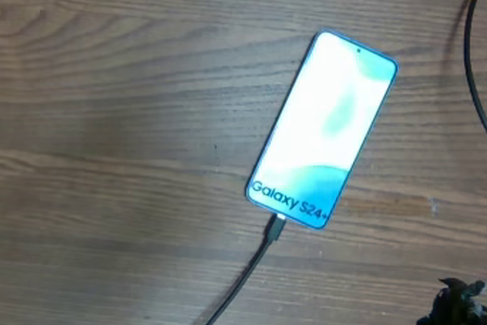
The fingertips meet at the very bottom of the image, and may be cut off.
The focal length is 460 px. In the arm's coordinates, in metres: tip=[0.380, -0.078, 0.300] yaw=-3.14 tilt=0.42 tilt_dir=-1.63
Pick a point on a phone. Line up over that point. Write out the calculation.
Phone: at (342, 84)
Where the gripper would land: (166, 184)
Gap right in the picture ≈ 0.147 m
Gap up in the picture ≈ 0.087 m
Picture right, in the arm's axes = (cos(yaw), sin(yaw)) = (cos(-3.14), sin(-3.14)) = (-1.000, -0.002)
Picture up, in the arm's axes = (-sin(yaw), cos(yaw)) = (0.002, -1.000)
Move = gap right · picture right + gap up · picture up = 0.147 · (-1.000, -0.002) + 0.087 · (0.002, -1.000) = (-0.147, -0.087) m
New position = tip + move = (0.380, -0.078) + (-0.147, -0.087) = (0.233, -0.165) m
Length of the move = √((-0.147)² + (-0.087)²) = 0.171 m
Already lined up (within 0.02 m)? 0.171 ≥ 0.02, so no
